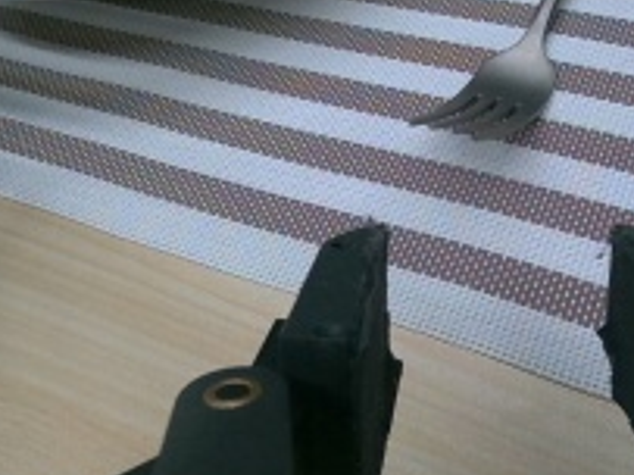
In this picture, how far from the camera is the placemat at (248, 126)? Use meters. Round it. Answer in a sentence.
The distance from the camera to the placemat at (248, 126) is 0.21 meters.
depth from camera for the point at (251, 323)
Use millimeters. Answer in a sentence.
From the viewpoint of this photo, the point at (251, 323) is 172 millimeters away.
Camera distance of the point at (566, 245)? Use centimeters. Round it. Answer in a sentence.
From the viewpoint of this photo, the point at (566, 245) is 16 centimeters away.
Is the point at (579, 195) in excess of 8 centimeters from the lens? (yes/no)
yes
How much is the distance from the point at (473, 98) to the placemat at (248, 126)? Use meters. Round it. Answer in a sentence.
In the real scene, the point at (473, 98) and the placemat at (248, 126) are separated by 0.07 meters, point to point.
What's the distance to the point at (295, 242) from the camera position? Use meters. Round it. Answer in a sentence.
The estimated depth of the point at (295, 242) from the camera is 0.18 meters.
